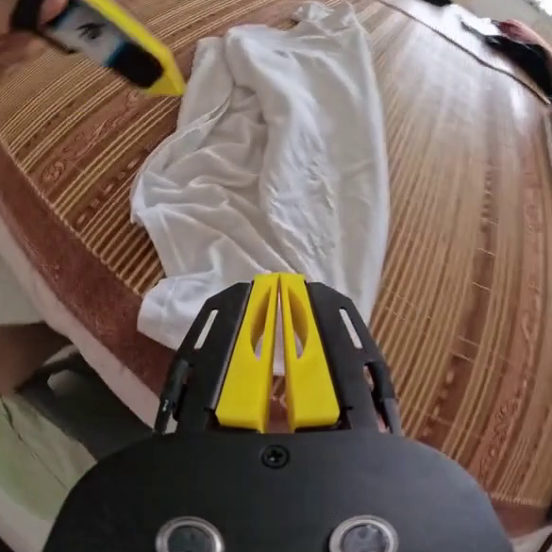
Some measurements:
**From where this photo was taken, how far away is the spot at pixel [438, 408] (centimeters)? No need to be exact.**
~26cm

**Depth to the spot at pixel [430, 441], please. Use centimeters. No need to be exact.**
~24cm

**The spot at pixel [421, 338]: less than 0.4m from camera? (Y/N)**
Y

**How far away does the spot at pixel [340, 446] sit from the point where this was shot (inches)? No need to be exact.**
~2in

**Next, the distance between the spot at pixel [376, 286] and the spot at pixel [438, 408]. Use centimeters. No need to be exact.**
~17cm

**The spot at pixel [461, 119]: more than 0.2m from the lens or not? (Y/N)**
Y

